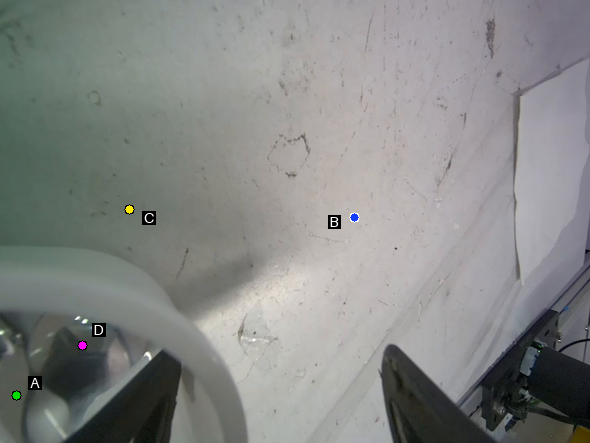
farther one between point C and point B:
Point B
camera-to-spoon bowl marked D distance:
94 millimeters
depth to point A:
85 millimeters
